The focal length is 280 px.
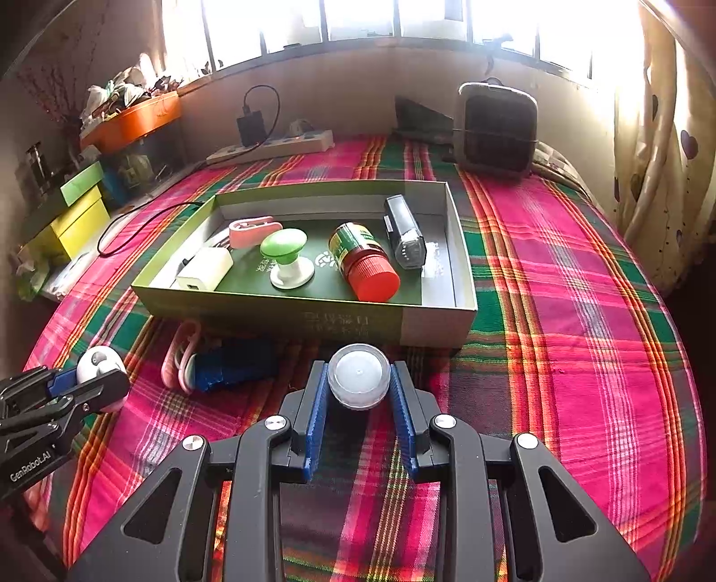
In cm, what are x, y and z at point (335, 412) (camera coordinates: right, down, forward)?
(-1.0, 5.7, 13.3)

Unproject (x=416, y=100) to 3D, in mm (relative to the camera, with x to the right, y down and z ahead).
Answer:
(115, -380, 413)

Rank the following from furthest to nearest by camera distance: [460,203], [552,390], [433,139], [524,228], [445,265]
[433,139], [460,203], [524,228], [445,265], [552,390]

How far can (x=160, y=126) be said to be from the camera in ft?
1.35

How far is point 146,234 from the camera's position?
0.30 meters

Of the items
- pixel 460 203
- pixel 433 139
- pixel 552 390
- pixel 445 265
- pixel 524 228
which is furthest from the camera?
pixel 433 139

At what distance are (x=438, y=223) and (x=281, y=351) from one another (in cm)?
17.2

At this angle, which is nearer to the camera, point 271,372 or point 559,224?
point 271,372

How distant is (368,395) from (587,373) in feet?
0.47

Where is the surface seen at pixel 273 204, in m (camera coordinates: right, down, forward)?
(-0.083, -0.098, 0.258)

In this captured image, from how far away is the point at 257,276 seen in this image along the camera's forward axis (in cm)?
20.5

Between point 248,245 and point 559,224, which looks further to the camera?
point 559,224

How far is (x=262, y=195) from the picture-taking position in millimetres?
254

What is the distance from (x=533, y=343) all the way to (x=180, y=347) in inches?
8.87

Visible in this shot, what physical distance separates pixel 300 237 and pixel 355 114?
0.43 m

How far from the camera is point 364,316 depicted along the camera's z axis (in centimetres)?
14.0

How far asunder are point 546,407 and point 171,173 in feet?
2.54

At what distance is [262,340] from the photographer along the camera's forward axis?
0.510 ft

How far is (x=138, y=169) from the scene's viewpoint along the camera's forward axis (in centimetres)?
42.2

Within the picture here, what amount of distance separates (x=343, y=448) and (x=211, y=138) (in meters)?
0.71

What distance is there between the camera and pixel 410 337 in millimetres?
148

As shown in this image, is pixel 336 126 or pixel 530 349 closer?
pixel 530 349

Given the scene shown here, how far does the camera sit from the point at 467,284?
14.7 cm
